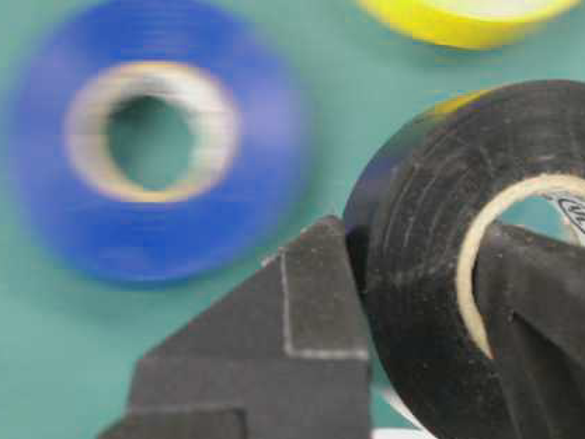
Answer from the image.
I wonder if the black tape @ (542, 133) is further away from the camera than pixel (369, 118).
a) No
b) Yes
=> a
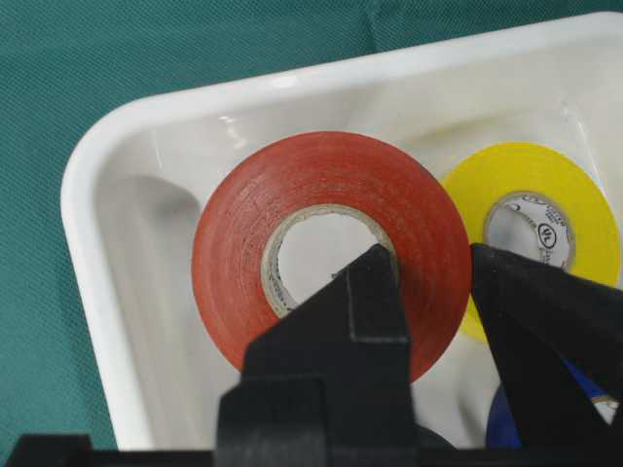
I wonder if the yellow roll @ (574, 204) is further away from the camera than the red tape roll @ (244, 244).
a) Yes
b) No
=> a
